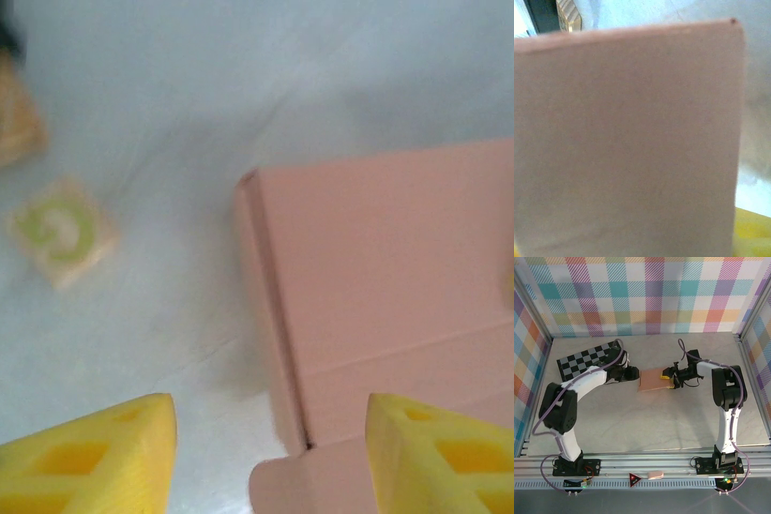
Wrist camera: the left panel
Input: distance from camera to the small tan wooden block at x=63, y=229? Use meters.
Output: About 0.152 m.
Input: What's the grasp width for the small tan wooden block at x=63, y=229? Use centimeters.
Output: Approximately 2.9 cm.
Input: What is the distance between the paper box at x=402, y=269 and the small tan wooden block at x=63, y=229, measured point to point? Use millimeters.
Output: Around 129 mm.
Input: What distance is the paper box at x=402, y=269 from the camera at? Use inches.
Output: That's 6.5 in.
